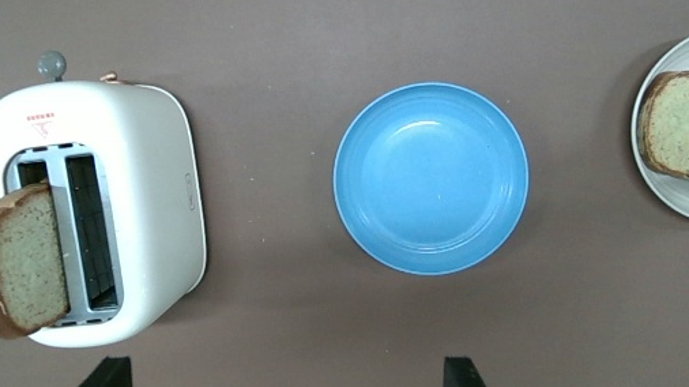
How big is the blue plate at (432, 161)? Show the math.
Physical span ≈ 19.5 cm
Opposite edges: (334, 179), (527, 179)
Apparent span = 527 − 334 = 193 px
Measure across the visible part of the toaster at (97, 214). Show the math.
Physical span ≈ 21.2 cm
Opposite edges: (75, 81), (118, 339)
Apparent span = √((118 − 75)² + (339 − 81)²) = 262 px
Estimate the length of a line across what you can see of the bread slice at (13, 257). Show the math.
Physical span ≈ 10.1 cm
Opposite edges: (3, 197), (26, 334)
Apparent span = √((26 − 3)² + (334 − 197)²) = 139 px
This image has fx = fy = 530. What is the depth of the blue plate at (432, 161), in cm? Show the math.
Depth = focal length × physical span / apparent span = 530 × 19.5 / 193 = 53.5 cm
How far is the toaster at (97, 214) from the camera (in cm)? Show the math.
Depth = focal length × physical span / apparent span = 530 × 21.2 / 262 = 42.9 cm
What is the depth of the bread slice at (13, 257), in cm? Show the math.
Depth = focal length × physical span / apparent span = 530 × 10.1 / 139 = 38.5 cm
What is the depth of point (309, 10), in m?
0.553
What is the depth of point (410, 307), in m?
0.575
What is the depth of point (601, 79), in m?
0.539
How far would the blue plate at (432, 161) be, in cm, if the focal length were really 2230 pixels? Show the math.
Depth = focal length × physical span / apparent span = 2230 × 19.5 / 193 = 225.3 cm
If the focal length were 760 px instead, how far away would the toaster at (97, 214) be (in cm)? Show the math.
Depth = focal length × physical span / apparent span = 760 × 21.2 / 262 = 61.5 cm
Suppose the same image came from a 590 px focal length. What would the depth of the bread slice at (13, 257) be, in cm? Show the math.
Depth = focal length × physical span / apparent span = 590 × 10.1 / 139 = 42.9 cm
